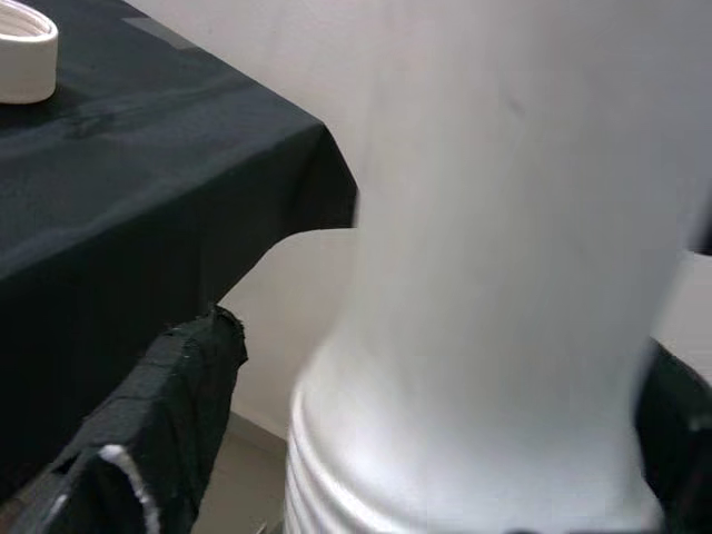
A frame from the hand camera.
The picture puts the spot at pixel (x=116, y=236) at a depth of 229 mm.
The camera sees the spot at pixel (x=491, y=514) at a depth of 72 mm.
The distance from the spot at pixel (x=642, y=511) to the spot at pixel (x=124, y=474) is 80 mm.
The straight-line distance between the spot at pixel (x=652, y=461) and the spot at pixel (x=116, y=236) is 236 mm.
From the lens, the spot at pixel (x=124, y=474) is about 62 mm away.
Looking at the spot at pixel (x=652, y=461) and the spot at pixel (x=72, y=206), what sits nearer the lens is the spot at pixel (x=652, y=461).
distance from the spot at pixel (x=82, y=446) to the spot at pixel (x=491, y=514) is roughly 61 mm
In this image, the depth of the spot at pixel (x=82, y=446) is roughly 61 mm.
